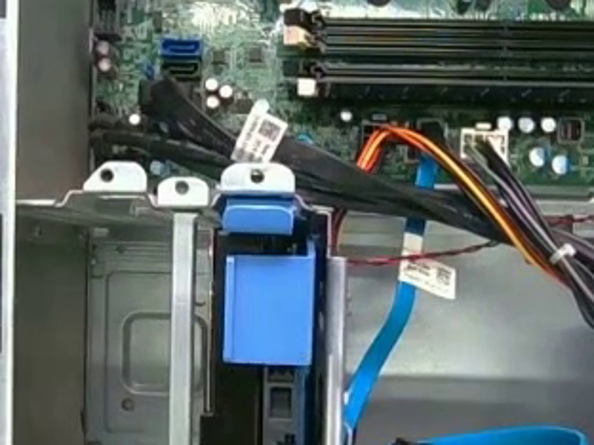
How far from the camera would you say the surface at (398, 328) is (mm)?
Approximately 270 mm

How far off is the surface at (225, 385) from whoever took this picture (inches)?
Approximately 7.2 in

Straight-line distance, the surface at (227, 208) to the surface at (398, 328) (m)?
Approximately 0.111 m

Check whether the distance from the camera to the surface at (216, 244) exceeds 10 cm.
Yes

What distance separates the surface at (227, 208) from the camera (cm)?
Approximately 18.1 cm

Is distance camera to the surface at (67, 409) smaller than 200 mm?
No

